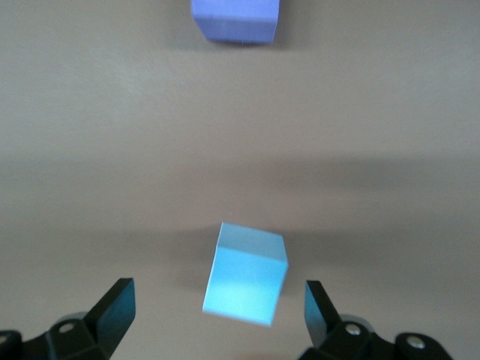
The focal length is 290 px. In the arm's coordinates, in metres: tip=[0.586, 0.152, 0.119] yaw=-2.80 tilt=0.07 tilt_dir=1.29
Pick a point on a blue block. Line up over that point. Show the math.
Blue block: pixel (250, 262)
Spot straight below the gripper: (235, 219)
Error right in the image ≈ 0.016 m
Error up in the image ≈ -0.018 m
Image right, in the arm's axes = (cos(yaw), sin(yaw)) = (cos(-2.80), sin(-2.80)) = (-0.942, -0.335)
Image up, in the arm's axes = (-sin(yaw), cos(yaw)) = (0.335, -0.942)
Move = error right × image right + error up × image up = 0.016 × (-0.942, -0.335) + (-0.018) × (0.335, -0.942) = (-0.021, 0.012) m
Target = tip + move = (0.586, 0.152) + (-0.021, 0.012) = (0.565, 0.164) m
Length of the move = √((-0.021)² + 0.012²) = 0.024 m
Lined up to begin with (within 0.02 m)? 0.024 ≥ 0.02, so no
